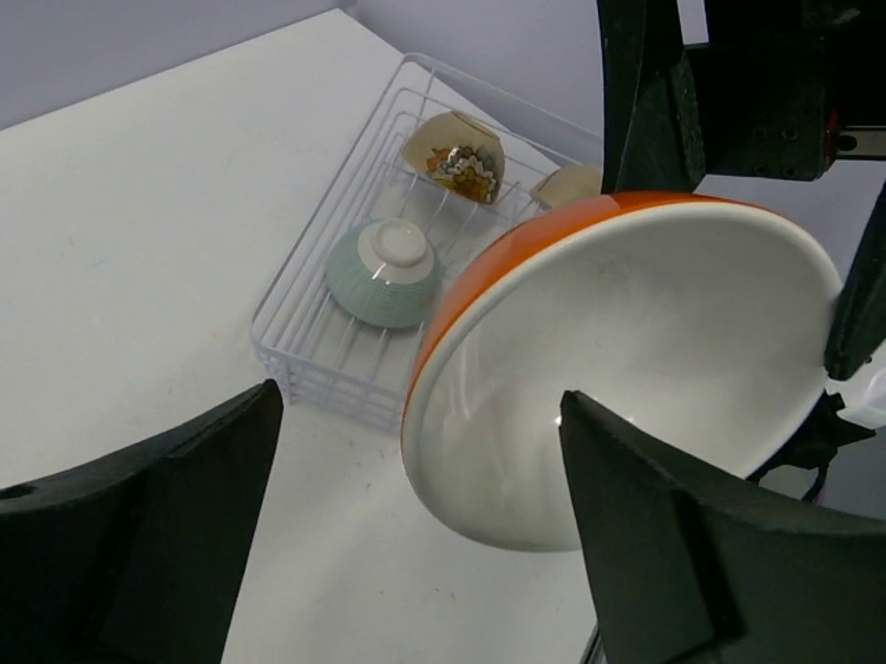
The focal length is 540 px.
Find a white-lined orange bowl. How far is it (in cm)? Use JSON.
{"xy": [679, 307], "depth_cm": 14.5}
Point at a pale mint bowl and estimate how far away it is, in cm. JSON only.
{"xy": [382, 266], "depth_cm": 46.6}
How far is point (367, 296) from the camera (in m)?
0.47
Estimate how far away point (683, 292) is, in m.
0.14
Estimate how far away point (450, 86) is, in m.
0.79
